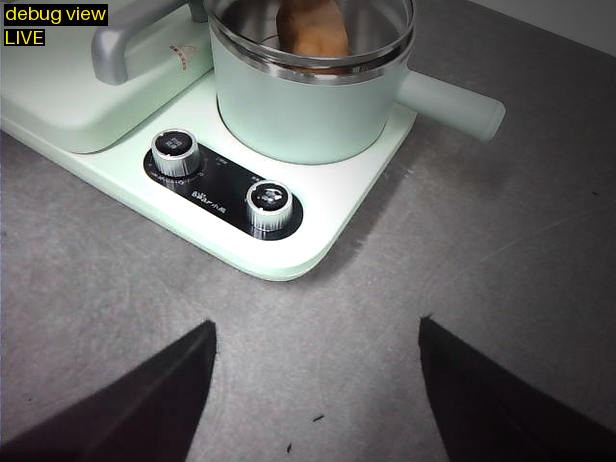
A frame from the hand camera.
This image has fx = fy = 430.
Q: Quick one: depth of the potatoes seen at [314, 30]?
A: The camera sees the potatoes seen at [314, 30] at a depth of 323 mm.
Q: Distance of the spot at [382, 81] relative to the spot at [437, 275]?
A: The spot at [437, 275] and the spot at [382, 81] sit about 171 mm from each other.
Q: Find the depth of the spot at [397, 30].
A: From the viewpoint of this photo, the spot at [397, 30] is 353 mm away.
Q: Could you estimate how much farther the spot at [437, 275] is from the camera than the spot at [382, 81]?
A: The spot at [437, 275] sits deeper in the scene than the spot at [382, 81], by 65 mm.
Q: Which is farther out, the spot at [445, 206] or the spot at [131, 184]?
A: Between the spot at [445, 206] and the spot at [131, 184], the greater distance from the camera belongs to the spot at [445, 206].
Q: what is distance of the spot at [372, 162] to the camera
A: Looking through the camera, the spot at [372, 162] is about 368 mm away.
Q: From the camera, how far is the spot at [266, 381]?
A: Relative to the camera, the spot at [266, 381] sits at a depth of 310 mm.
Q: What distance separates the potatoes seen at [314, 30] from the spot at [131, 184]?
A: Straight-line distance, the potatoes seen at [314, 30] to the spot at [131, 184]: 178 mm.
